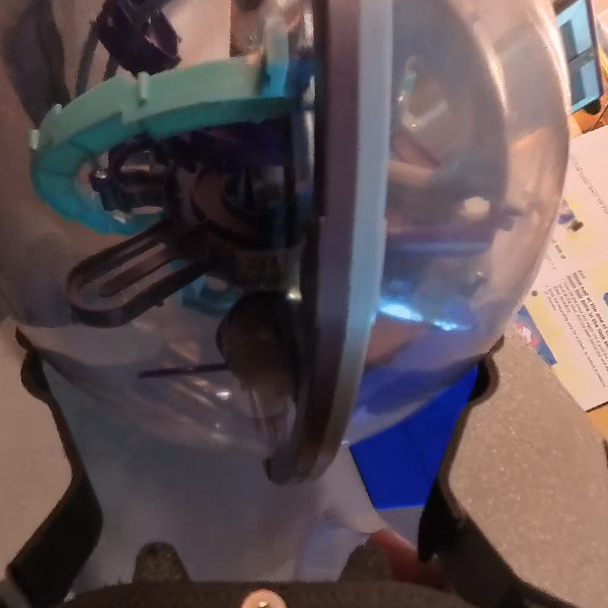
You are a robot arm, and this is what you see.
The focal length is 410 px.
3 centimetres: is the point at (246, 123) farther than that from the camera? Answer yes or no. yes
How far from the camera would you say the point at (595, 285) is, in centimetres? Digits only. 49.4
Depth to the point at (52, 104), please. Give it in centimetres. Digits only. 7.0
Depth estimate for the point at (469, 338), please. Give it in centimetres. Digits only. 8.5
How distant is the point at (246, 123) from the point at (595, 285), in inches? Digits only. 21.2
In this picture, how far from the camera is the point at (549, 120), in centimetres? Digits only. 8.2
